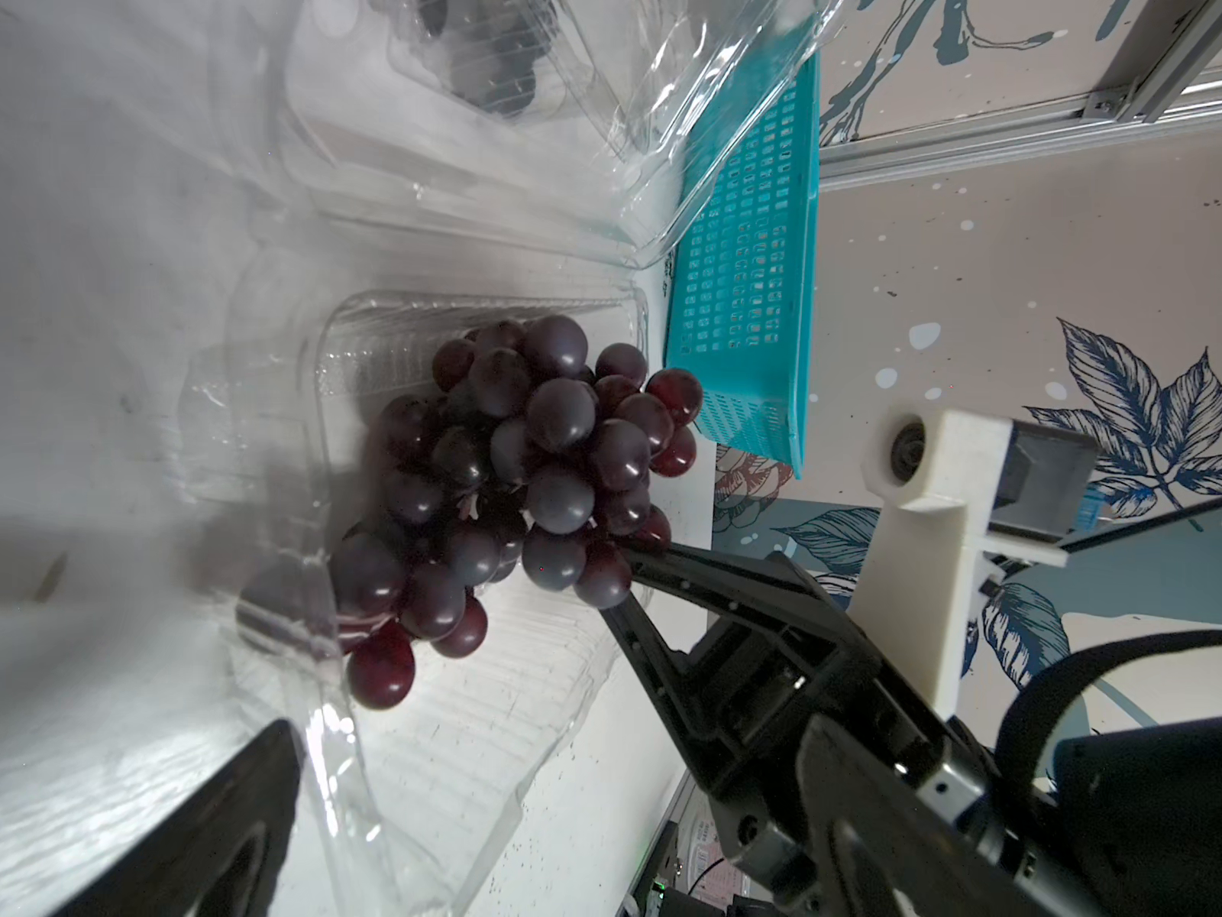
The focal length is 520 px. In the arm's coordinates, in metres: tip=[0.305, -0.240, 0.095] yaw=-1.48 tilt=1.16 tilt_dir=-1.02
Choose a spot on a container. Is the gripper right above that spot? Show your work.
Container: pixel (384, 150)
Going straight down, the gripper lands at: (270, 657)
Gap right in the picture ≈ 0.040 m
Gap up in the picture ≈ 0.132 m
Picture right, in the arm's axes = (cos(yaw), sin(yaw)) = (cos(-1.48), sin(-1.48)) = (0.091, -0.996)
Picture up, in the arm's axes = (-sin(yaw), cos(yaw)) = (0.996, 0.091)
Move = gap right · picture right + gap up · picture up = 0.040 · (0.091, -0.996) + 0.132 · (0.996, 0.091) = (0.135, -0.028) m
Target = tip + move = (0.305, -0.240) + (0.135, -0.028) = (0.440, -0.268) m
Length of the move = √(0.135² + (-0.028)²) = 0.138 m
Lined up (within 0.02 m)? 0.138 ≥ 0.02, so no
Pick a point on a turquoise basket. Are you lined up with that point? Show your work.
Turquoise basket: pixel (741, 313)
Going straight down, the gripper lands at: (270, 657)
Gap right in the picture ≈ 0.349 m
Gap up in the picture ≈ 0.132 m
Picture right, in the arm's axes = (cos(yaw), sin(yaw)) = (cos(-1.48), sin(-1.48)) = (0.091, -0.996)
Picture up, in the arm's axes = (-sin(yaw), cos(yaw)) = (0.996, 0.091)
Move = gap right · picture right + gap up · picture up = 0.349 · (0.091, -0.996) + 0.132 · (0.996, 0.091) = (0.163, -0.336) m
Target = tip + move = (0.305, -0.240) + (0.163, -0.336) = (0.468, -0.576) m
Length of the move = √(0.163² + (-0.336)²) = 0.373 m
Lined up (within 0.02 m)? 0.373 ≥ 0.02, so no
